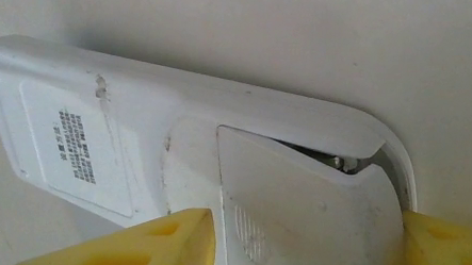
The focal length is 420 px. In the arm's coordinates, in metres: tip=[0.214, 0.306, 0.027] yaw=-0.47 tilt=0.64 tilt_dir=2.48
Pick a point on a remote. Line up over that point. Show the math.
Remote: pixel (119, 113)
Going straight down, the gripper lands at: (304, 230)
Offset right in the image ~ -0.057 m
Offset up in the image ~ 0.017 m
Image right, in the arm's axes = (cos(yaw), sin(yaw)) = (cos(-0.47), sin(-0.47)) = (0.892, -0.453)
Image up, in the arm's axes = (-sin(yaw), cos(yaw)) = (0.453, 0.892)
Move = offset right * image right + offset up * image up = -0.057 * (0.892, -0.453) + 0.017 * (0.453, 0.892) = (-0.043, 0.041) m
Target = tip + move = (0.214, 0.306) + (-0.043, 0.041) = (0.171, 0.347) m
Distance to move = sqrt((-0.043)**2 + 0.041**2) = 0.059 m
Lined up before the move (within 0.02 m)? 0.059 >= 0.02, so no
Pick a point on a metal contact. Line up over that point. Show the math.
Metal contact: pixel (340, 162)
Going straight down, the gripper lands at: (304, 230)
Offset right in the image ~ 0.007 m
Offset up in the image ~ 0.019 m
Image right, in the arm's axes = (cos(yaw), sin(yaw)) = (cos(-0.47), sin(-0.47)) = (0.892, -0.453)
Image up, in the arm's axes = (-sin(yaw), cos(yaw)) = (0.453, 0.892)
Move = offset right * image right + offset up * image up = 0.007 * (0.892, -0.453) + 0.019 * (0.453, 0.892) = (0.015, 0.014) m
Target = tip + move = (0.214, 0.306) + (0.015, 0.014) = (0.229, 0.320) m
Distance to move = sqrt(0.015**2 + 0.014**2) = 0.021 m
Lined up before the move (within 0.02 m)? 0.021 >= 0.02, so no
